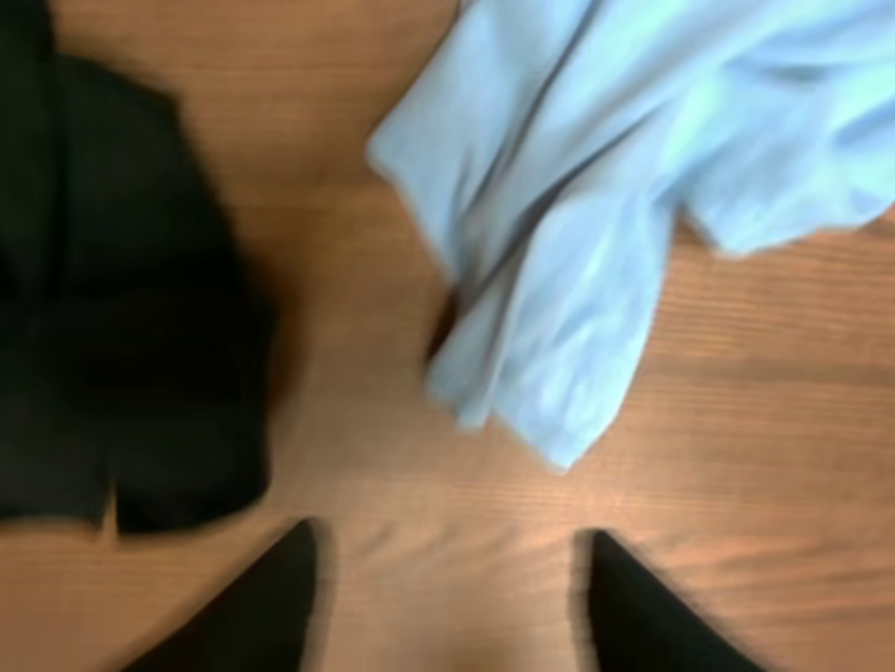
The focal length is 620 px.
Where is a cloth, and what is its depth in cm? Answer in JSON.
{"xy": [51, 291], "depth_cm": 24.4}
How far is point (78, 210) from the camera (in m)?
0.244
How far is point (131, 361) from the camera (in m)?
0.223
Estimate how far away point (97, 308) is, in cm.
23.5
